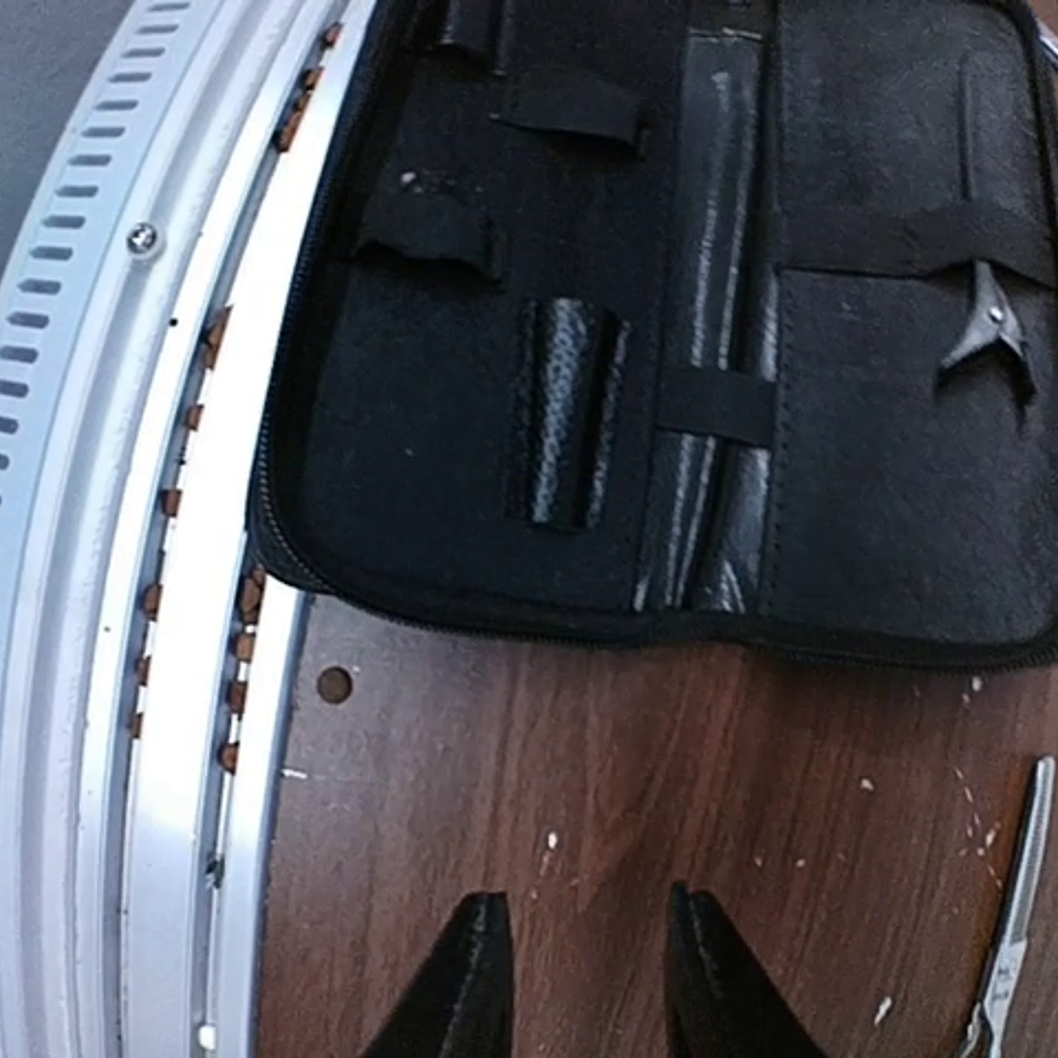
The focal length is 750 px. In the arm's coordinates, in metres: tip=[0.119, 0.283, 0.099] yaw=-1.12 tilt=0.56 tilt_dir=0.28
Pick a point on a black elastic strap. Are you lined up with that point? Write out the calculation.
Black elastic strap: at (730, 406)
Spot straight below the gripper: (553, 788)
Error right in the image ≈ 0.045 m
Error up in the image ≈ 0.095 m
Image right, in the arm's axes = (cos(yaw), sin(yaw)) = (cos(-1.12), sin(-1.12)) = (0.436, -0.900)
Image up, in the arm's axes = (-sin(yaw), cos(yaw)) = (0.900, 0.436)
Move = error right × image right + error up × image up = 0.045 × (0.436, -0.900) + 0.095 × (0.900, 0.436) = (0.105, 0.001) m
New position = tip + move = (0.119, 0.283) + (0.105, 0.001) = (0.224, 0.284) m
Length of the move = √(0.105² + 0.001²) = 0.105 m
Lined up (within 0.02 m)? 0.105 ≥ 0.02, so no
